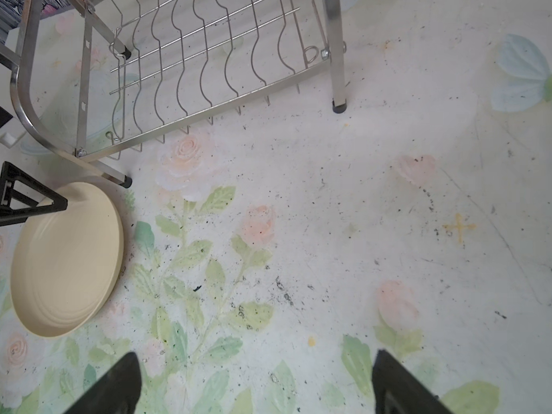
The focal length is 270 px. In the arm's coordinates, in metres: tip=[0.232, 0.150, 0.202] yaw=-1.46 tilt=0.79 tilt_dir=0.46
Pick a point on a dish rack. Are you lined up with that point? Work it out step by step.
Dish rack: at (219, 35)
Where the gripper would land, going straight down: (316, 316)
Error right in the picture ≈ -0.121 m
Error up in the picture ≈ 0.373 m
Picture right, in the arm's axes = (cos(yaw), sin(yaw)) = (cos(-1.46), sin(-1.46)) = (0.111, -0.994)
Picture up, in the arm's axes = (-sin(yaw), cos(yaw)) = (0.994, 0.111)
Move = error right · picture right + error up · picture up = -0.121 · (0.111, -0.994) + 0.373 · (0.994, 0.111) = (0.357, 0.162) m
Goal = tip + move = (0.232, 0.150) + (0.357, 0.162) = (0.589, 0.312) m
Length of the move = √(0.357² + 0.162²) = 0.392 m
Lined up (within 0.02 m)? 0.392 ≥ 0.02, so no
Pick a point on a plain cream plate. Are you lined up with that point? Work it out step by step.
Plain cream plate: at (67, 261)
Where the gripper would land, going straight down: (316, 316)
Error right in the picture ≈ -0.357 m
Error up in the picture ≈ 0.066 m
Picture right, in the arm's axes = (cos(yaw), sin(yaw)) = (cos(-1.46), sin(-1.46)) = (0.111, -0.994)
Picture up, in the arm's axes = (-sin(yaw), cos(yaw)) = (0.994, 0.111)
Move = error right · picture right + error up · picture up = -0.357 · (0.111, -0.994) + 0.066 · (0.994, 0.111) = (0.026, 0.362) m
Goal = tip + move = (0.232, 0.150) + (0.026, 0.362) = (0.258, 0.512) m
Length of the move = √(0.026² + 0.362²) = 0.363 m
Lined up (within 0.02 m)? 0.363 ≥ 0.02, so no
